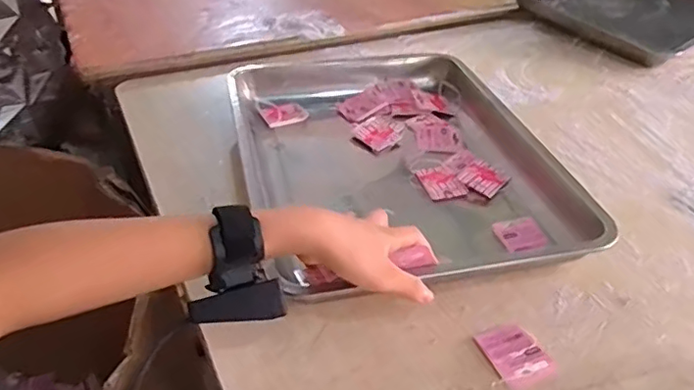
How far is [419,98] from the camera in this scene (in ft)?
2.605

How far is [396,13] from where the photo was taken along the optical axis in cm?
116.2

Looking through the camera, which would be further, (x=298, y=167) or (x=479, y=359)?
(x=298, y=167)

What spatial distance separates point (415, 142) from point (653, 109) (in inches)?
15.33

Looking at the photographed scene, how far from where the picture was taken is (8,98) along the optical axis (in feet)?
6.122

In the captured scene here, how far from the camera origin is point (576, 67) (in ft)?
3.112

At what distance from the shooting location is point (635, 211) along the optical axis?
2.096 ft

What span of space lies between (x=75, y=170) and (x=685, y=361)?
2.487 ft

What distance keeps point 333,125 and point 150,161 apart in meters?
0.240

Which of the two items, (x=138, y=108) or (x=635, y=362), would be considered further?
(x=138, y=108)

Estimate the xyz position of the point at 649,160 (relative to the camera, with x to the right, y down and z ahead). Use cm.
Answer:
(38.7, -4.5, 72.9)

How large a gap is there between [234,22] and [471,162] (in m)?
0.551

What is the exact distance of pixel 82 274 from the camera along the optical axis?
1.160 feet

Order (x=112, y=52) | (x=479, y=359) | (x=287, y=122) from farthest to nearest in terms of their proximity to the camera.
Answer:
1. (x=112, y=52)
2. (x=287, y=122)
3. (x=479, y=359)

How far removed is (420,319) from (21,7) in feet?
6.298

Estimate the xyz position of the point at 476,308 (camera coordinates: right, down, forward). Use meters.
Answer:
(0.118, 0.103, 0.519)

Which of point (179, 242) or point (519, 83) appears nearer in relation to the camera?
point (179, 242)

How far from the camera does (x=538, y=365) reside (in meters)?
0.462

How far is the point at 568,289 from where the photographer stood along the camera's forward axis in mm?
540

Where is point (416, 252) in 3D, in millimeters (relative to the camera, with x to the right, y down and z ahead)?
(58, 48, 476)

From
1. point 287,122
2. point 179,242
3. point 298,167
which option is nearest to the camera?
point 179,242

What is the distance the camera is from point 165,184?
26.74 inches

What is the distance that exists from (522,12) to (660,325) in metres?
0.756
